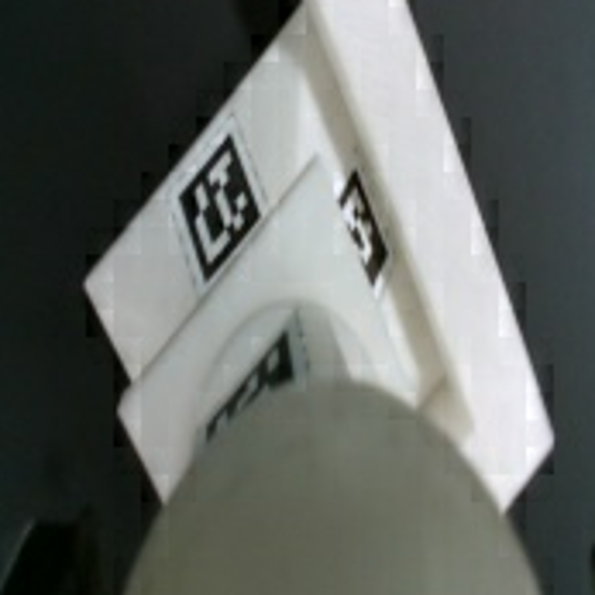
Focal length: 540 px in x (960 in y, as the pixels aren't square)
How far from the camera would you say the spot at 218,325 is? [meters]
Approx. 0.123 meters.
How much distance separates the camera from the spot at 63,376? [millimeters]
Approx. 186 millimeters.
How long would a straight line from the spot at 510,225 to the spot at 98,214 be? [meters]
Approx. 0.142 meters.
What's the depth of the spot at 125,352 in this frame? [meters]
Approx. 0.175 meters.
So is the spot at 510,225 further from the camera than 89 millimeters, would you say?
Yes.
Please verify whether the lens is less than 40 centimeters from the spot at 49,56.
Yes.
